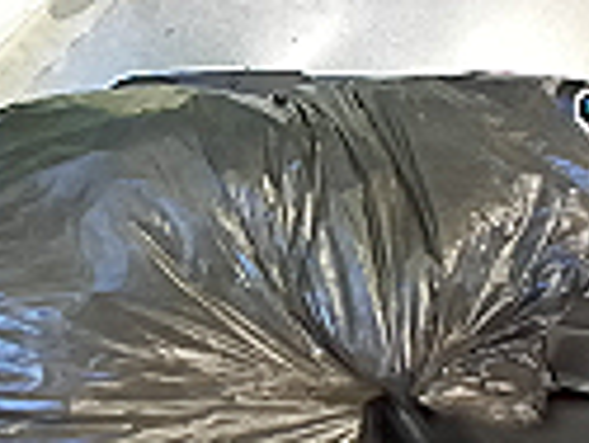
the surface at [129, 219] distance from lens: 13.3 centimeters
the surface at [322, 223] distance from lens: 12.8 centimeters
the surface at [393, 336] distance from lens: 12.0 centimeters
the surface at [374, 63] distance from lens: 80.4 centimeters
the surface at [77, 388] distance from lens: 12.6 centimeters
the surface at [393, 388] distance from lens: 12.0 centimeters
